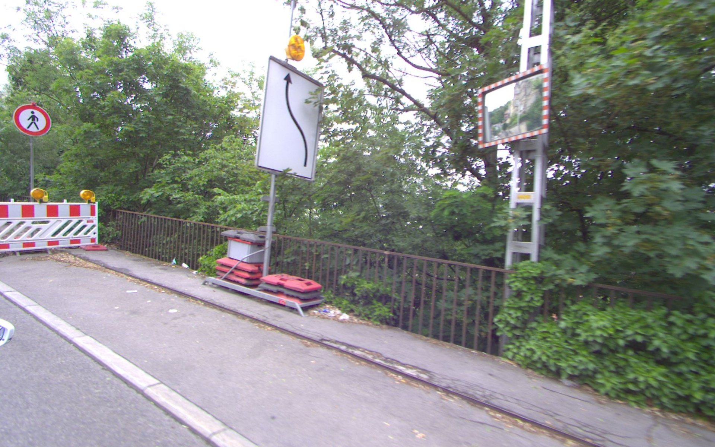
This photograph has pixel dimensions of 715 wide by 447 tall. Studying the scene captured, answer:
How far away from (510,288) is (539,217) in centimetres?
84

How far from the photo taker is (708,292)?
3.01 m

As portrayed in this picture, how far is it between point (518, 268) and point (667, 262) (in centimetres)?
130

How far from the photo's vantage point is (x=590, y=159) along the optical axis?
412 cm

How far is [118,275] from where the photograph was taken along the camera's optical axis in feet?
21.3

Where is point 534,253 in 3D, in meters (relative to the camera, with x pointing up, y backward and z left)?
(-0.22, -4.19, -2.00)

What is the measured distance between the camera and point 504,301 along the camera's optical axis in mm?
4829

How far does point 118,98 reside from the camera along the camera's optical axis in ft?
29.3

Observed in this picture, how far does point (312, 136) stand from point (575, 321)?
4605mm

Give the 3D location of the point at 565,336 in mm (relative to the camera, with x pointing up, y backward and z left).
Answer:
(-3475, -12933, -7253)

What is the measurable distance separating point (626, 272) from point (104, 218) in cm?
1102

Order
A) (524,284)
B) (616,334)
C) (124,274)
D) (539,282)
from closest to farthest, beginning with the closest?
(616,334), (524,284), (539,282), (124,274)

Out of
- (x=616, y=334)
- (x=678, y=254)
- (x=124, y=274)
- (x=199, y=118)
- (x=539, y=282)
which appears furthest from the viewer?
(x=199, y=118)

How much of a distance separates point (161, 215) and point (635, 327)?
9145 mm

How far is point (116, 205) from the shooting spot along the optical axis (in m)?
9.32

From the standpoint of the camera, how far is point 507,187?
594cm

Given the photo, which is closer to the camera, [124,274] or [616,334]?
[616,334]

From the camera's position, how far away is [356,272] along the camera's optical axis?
5.29 m

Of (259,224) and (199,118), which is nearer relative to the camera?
(259,224)

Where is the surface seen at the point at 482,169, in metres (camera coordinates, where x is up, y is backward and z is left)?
(1.32, -7.88, -2.64)

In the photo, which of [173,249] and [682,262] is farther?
[173,249]

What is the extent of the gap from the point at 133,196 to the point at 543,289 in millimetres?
9687

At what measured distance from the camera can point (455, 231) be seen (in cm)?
555
